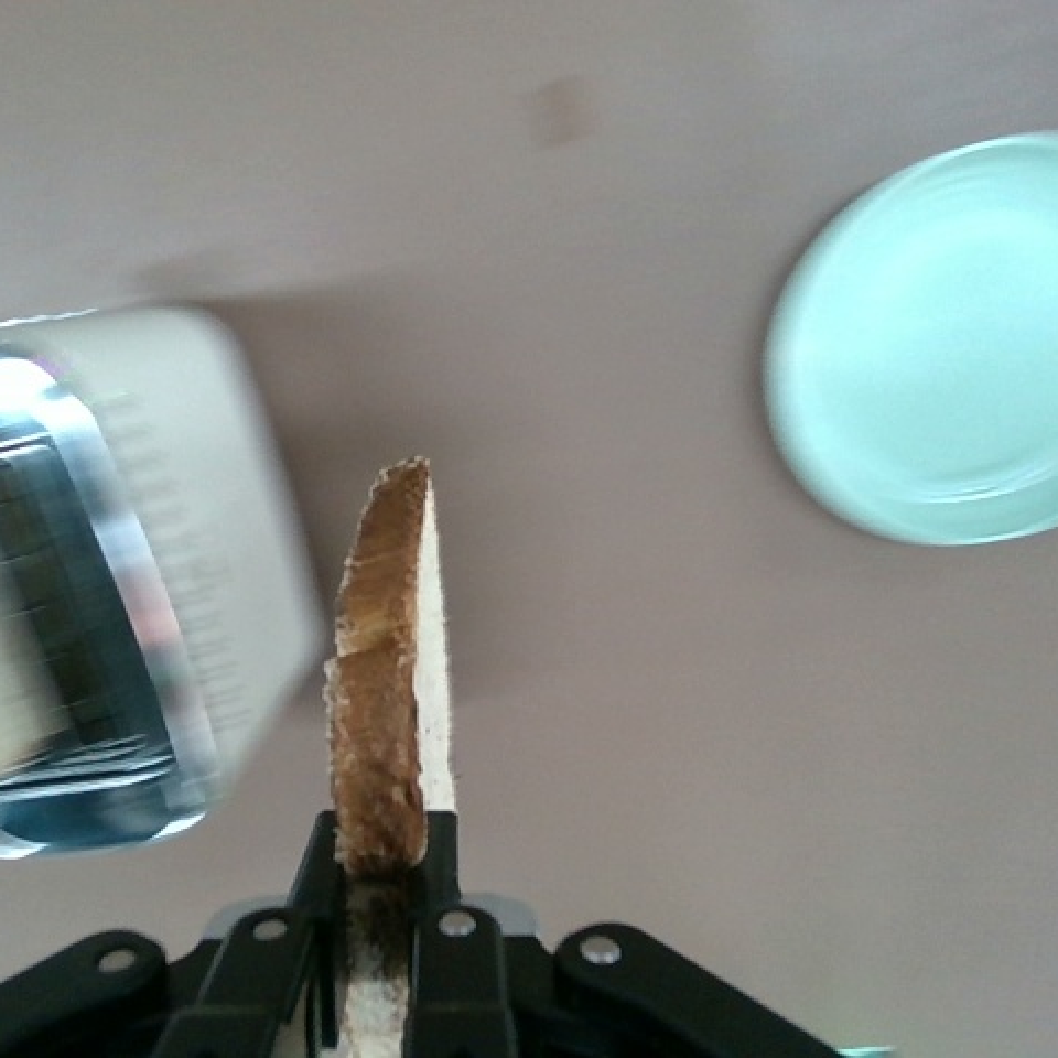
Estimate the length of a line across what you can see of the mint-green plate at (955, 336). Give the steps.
Actual span ≈ 19.6 cm
Edges: (952, 153), (952, 543)
Apparent span = 543 - 153 = 390 px
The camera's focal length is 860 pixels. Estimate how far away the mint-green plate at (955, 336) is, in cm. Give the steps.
Distance from the camera = focal length × actual span / apparent span = 860 × 19.6 / 390 = 43.2 cm
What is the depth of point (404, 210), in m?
0.46
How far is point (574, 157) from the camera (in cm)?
44.0
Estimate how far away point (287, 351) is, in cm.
49.8
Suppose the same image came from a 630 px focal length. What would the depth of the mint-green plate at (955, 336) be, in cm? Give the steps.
Distance from the camera = focal length × actual span / apparent span = 630 × 19.6 / 390 = 31.7 cm
